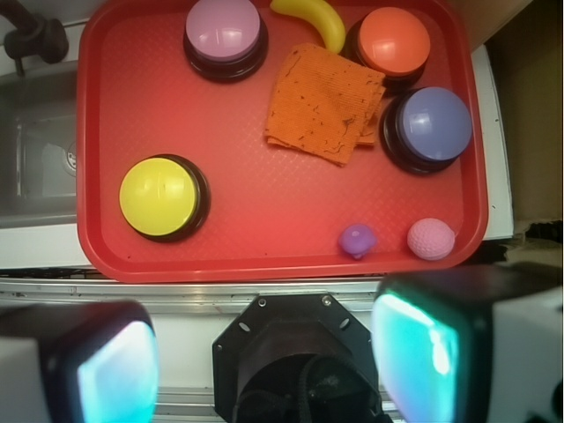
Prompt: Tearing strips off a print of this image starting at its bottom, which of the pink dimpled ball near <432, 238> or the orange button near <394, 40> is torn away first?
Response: the pink dimpled ball

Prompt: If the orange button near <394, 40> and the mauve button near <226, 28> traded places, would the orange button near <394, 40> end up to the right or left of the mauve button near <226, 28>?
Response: left

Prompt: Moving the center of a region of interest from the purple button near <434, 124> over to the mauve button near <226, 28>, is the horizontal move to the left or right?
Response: left

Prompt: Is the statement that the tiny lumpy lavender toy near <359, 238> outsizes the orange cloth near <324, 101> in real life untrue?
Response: yes

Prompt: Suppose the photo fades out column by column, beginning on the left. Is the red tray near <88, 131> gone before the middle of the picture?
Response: yes

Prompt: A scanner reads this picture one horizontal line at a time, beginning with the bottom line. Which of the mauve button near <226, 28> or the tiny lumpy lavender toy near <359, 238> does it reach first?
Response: the tiny lumpy lavender toy

